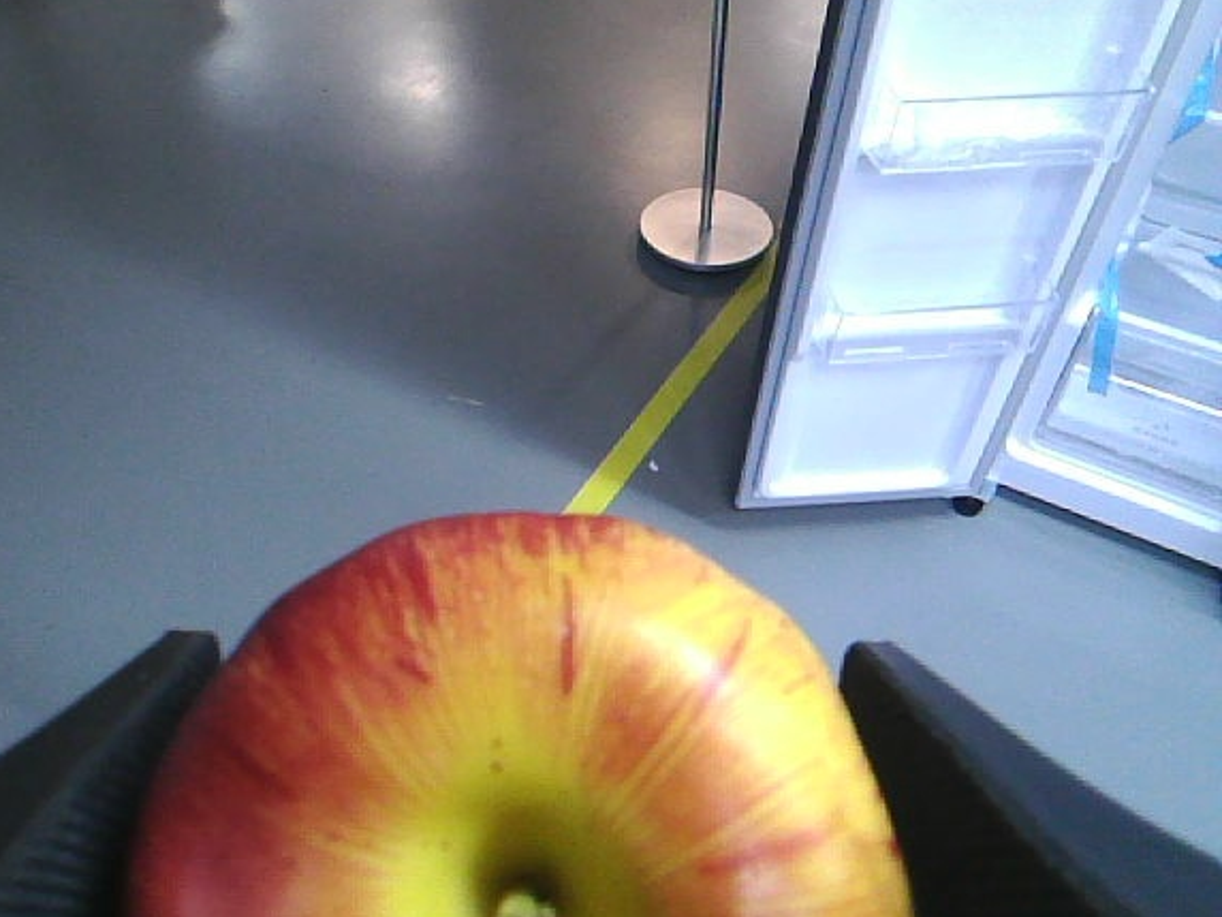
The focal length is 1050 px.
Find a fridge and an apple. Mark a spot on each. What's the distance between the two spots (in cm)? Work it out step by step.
Fridge: pixel (996, 300), depth ≈ 133.6 cm
Apple: pixel (522, 755), depth ≈ 8.8 cm
Offset in the image plane ≈ 62.1 cm
Depth offset = 133.6 − 8.8 = 124.8 cm
Total distance = √(offset in the image plane² + depth offset²) = √(62.1² + 124.8²) = 139.4 cm
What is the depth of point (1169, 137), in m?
1.23
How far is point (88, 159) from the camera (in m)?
2.45
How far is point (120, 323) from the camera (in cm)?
202.1
